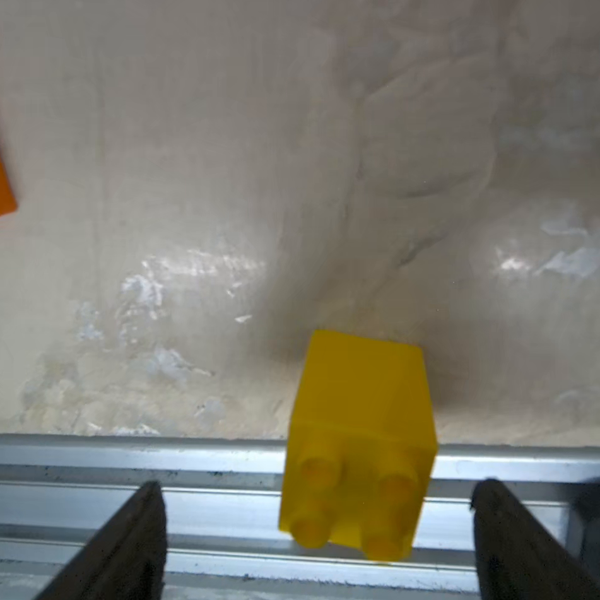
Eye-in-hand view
Q1. Can the hand, opened 2 centimeters, get around the yellow lego brick? True or false?
A1. false

Q2. What's the range from the camera to the yellow lego brick?
A2. 9.0 centimeters

